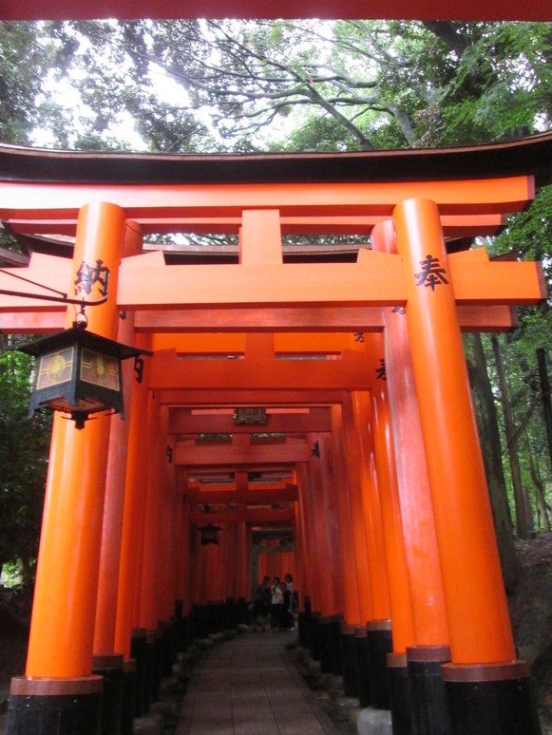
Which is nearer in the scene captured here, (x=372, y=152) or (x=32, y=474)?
(x=372, y=152)

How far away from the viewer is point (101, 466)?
5.39 meters

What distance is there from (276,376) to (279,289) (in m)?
2.27

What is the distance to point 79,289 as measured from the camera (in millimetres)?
5740

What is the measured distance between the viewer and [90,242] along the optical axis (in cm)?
601

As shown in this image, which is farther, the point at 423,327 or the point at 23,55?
the point at 23,55

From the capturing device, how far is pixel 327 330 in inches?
265

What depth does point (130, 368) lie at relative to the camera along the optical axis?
684 cm

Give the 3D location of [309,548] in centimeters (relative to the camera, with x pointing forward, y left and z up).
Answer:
(1497, -72, -392)

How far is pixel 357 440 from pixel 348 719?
3.64 m

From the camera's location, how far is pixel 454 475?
16.7 ft

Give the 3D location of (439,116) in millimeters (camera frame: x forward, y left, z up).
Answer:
(12433, -2999, 4614)

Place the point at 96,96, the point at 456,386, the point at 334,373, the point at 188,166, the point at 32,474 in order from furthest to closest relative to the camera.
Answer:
1. the point at 96,96
2. the point at 32,474
3. the point at 334,373
4. the point at 188,166
5. the point at 456,386

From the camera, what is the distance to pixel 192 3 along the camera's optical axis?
4031 mm

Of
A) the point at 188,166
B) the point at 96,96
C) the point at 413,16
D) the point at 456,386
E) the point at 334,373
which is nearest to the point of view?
the point at 413,16

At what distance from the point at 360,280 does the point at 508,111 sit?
5.38 meters

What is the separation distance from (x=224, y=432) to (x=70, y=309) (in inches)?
210

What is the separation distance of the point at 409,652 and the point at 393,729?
147 cm

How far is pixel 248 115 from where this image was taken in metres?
14.8

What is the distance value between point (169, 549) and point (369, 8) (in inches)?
390

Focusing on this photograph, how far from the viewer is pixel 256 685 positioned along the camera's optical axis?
11.8m

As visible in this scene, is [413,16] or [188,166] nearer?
[413,16]

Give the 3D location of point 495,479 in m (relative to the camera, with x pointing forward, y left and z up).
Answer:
(11.60, -3.71, -1.88)
